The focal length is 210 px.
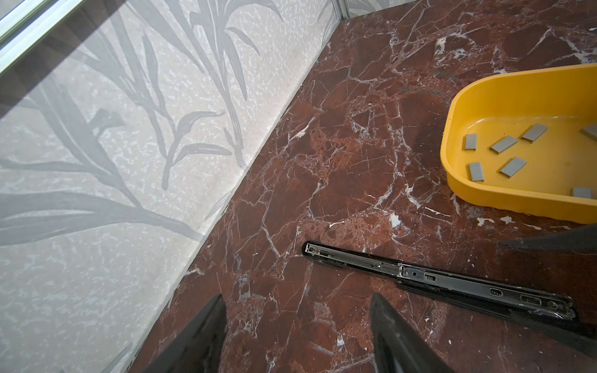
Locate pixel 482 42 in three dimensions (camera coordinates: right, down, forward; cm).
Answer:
(34.3, -24.9, 38.9)

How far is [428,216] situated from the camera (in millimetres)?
295

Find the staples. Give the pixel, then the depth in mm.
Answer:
(504,144), 286 mm

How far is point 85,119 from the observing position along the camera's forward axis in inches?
13.41

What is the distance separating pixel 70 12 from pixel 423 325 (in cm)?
59.0

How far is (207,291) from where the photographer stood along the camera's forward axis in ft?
1.381

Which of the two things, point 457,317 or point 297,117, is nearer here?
point 457,317

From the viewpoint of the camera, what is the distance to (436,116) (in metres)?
0.363

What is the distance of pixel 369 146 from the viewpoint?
0.399 meters

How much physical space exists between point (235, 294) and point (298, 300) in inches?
5.26

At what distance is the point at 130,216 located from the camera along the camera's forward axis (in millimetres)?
413

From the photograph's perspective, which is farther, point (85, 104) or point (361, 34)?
point (361, 34)

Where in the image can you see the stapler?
[436,280]

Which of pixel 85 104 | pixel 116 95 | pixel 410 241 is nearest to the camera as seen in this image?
pixel 410 241

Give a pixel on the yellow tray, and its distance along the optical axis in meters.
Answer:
(484, 201), 0.247 meters

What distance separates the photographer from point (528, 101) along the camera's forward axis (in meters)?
0.277

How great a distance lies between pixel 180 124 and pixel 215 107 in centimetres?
8.8

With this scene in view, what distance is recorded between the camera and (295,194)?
0.431m

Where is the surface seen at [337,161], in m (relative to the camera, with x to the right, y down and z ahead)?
(0.080, -0.045, 0.419)

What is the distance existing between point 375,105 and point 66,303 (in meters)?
0.675
